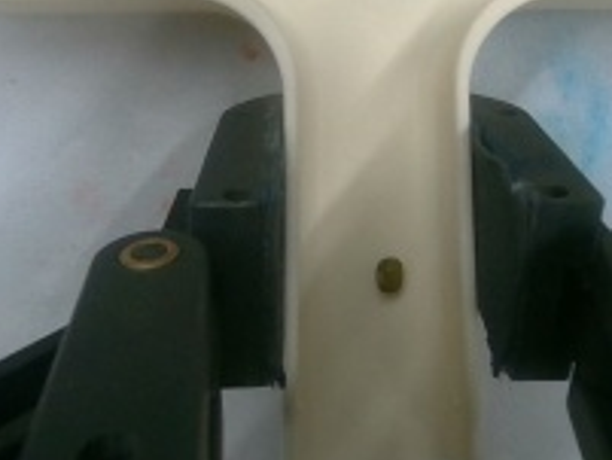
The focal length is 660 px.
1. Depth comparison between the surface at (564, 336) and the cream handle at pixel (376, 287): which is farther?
cream handle at pixel (376, 287)
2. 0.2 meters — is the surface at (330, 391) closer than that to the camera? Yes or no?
yes
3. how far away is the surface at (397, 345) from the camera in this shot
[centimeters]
10
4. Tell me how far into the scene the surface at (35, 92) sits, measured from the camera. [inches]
4
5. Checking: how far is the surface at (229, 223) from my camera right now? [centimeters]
7
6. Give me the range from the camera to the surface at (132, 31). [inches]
4
